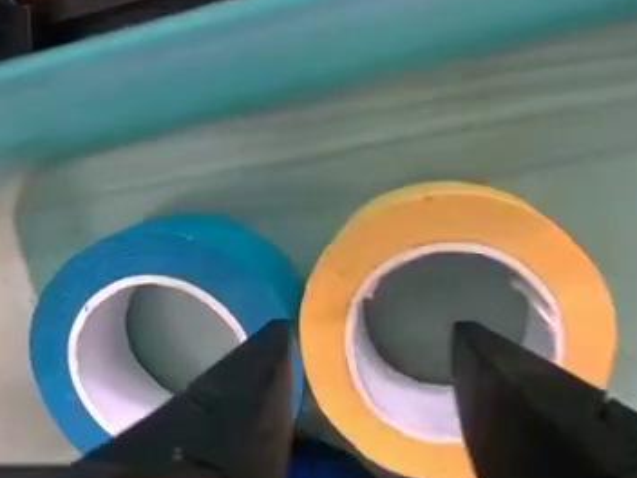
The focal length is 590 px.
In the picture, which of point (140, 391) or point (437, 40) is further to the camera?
point (140, 391)

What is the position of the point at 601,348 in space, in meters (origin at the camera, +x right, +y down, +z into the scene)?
(0.053, 0.021, 0.109)

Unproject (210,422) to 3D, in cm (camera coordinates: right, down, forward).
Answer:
(-1.2, 2.1, 6.7)

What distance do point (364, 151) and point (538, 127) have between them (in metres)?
0.04

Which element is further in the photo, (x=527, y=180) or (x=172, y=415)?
(x=527, y=180)

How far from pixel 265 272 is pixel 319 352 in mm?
20

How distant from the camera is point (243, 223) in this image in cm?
14.2

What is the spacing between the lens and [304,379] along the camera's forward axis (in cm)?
13.5

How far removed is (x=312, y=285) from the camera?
117 mm

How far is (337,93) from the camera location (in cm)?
13.2

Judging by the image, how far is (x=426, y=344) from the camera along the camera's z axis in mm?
141

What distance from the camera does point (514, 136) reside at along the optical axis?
129mm

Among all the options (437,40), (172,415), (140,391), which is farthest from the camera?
(140,391)

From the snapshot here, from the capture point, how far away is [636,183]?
0.13 m

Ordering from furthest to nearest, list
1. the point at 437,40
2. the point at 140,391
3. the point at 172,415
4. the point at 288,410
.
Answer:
the point at 140,391
the point at 437,40
the point at 288,410
the point at 172,415

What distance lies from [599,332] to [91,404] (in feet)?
0.35

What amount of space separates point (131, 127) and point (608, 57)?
0.351 feet

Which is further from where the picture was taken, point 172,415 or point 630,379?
point 630,379

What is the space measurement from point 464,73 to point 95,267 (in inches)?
3.50

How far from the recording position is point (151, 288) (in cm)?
15.0

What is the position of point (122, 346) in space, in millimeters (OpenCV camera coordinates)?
(-49, 27, 147)

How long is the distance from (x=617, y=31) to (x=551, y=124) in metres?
0.02

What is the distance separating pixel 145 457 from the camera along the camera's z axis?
0.195ft
